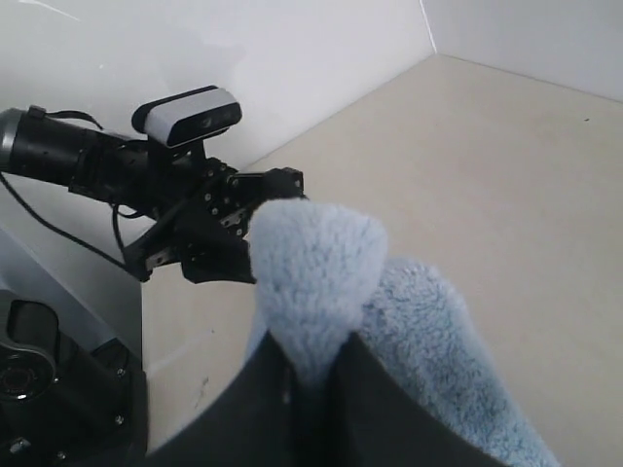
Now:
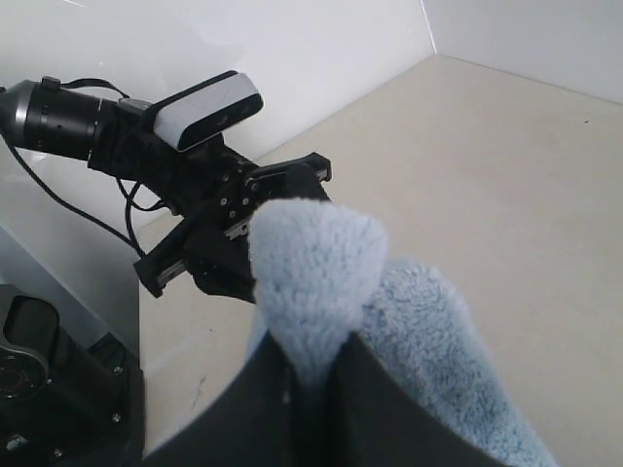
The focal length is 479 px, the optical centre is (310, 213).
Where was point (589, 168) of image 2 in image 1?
[589, 165]
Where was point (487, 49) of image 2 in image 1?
[486, 48]
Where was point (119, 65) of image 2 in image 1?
[119, 69]
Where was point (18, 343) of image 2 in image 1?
[23, 342]
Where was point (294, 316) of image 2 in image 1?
moved
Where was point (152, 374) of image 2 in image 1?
[155, 375]
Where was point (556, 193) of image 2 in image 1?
[556, 190]
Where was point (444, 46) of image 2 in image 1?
[443, 46]
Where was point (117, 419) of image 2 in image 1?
[120, 421]
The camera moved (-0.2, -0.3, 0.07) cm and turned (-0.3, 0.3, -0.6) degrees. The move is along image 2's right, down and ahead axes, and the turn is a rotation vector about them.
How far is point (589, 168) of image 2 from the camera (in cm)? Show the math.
Same point in image 1: (589, 165)
Lens distortion: small
Corrected for the turn = (589, 165) rotated by (0.3, -0.3, 0.6) degrees = (586, 166)
Disparity in x = 586 − 589 = -3 px, too small to triangulate
Estimated depth ≈ 55.5 cm
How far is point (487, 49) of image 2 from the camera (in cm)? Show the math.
Same point in image 1: (486, 48)
Lens distortion: small
Corrected for the turn = (486, 48) rotated by (0.3, -0.3, 0.6) degrees = (485, 47)
Disparity in x = 485 − 487 = -2 px, too small to triangulate
Estimated depth ≈ 81.6 cm
